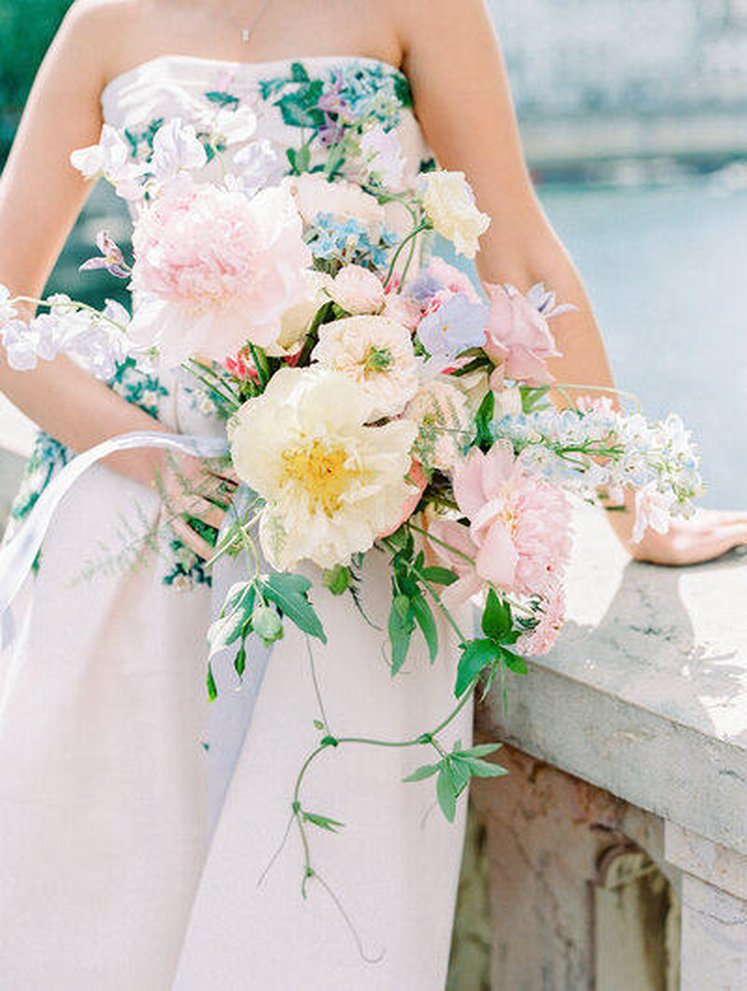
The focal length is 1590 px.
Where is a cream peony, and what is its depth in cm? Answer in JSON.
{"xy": [320, 467], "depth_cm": 126.3}
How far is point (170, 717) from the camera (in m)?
1.695
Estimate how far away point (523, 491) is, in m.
1.340
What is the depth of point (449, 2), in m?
1.799
